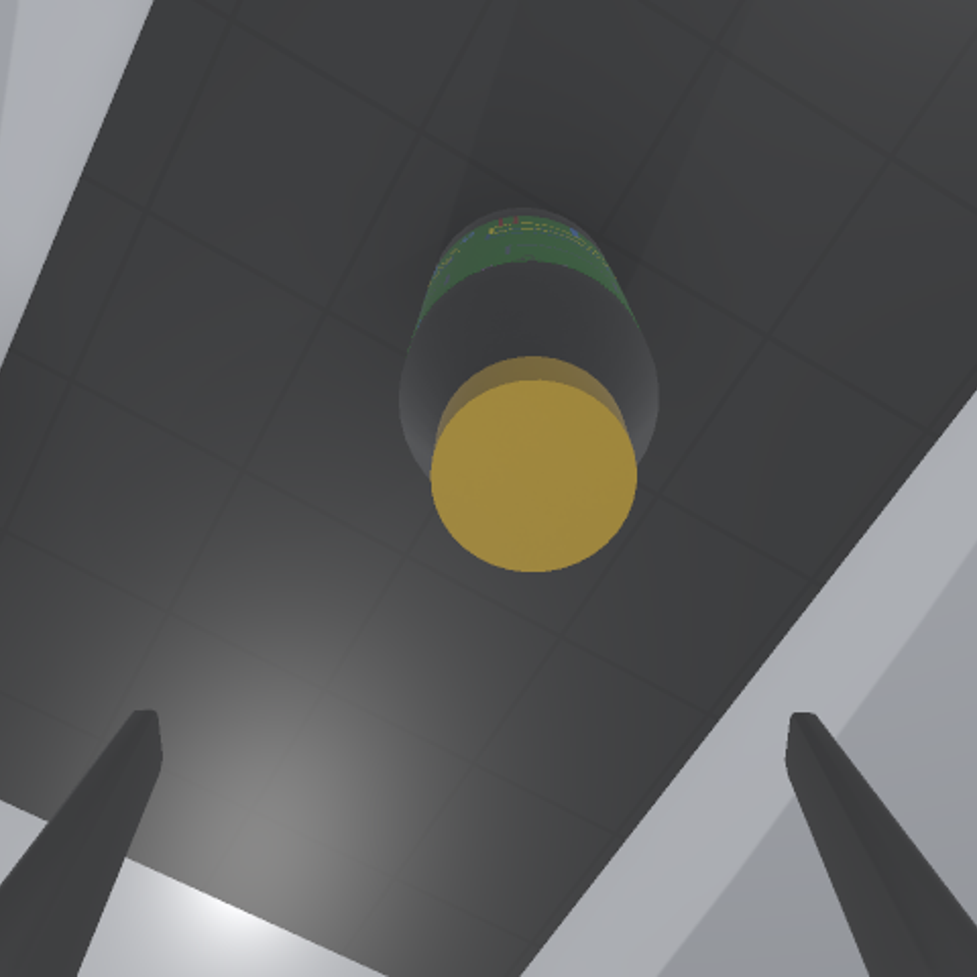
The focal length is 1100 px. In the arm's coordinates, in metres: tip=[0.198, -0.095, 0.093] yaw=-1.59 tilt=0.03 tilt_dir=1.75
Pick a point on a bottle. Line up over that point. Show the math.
Bottle: pixel (528, 391)
Where the gripper would land: (484, 493)
Error right in the image: about 0.007 m
Error up in the image: about 0.016 m
Image right, in the arm's axes = (cos(yaw), sin(yaw)) = (cos(-1.59), sin(-1.59)) = (-0.019, -1.000)
Image up, in the arm's axes = (-sin(yaw), cos(yaw)) = (1.000, -0.019)
Move = error right * image right + error up * image up = 0.007 * (-0.019, -1.000) + 0.016 * (1.000, -0.019) = (0.016, -0.007) m
Target = tip + move = (0.198, -0.095) + (0.016, -0.007) = (0.214, -0.102) m
Distance to move = sqrt(0.016^2 + (-0.007)^2) = 0.017 m
Lined up before moving (within 0.02 m)? 0.017 < 0.02, so yes
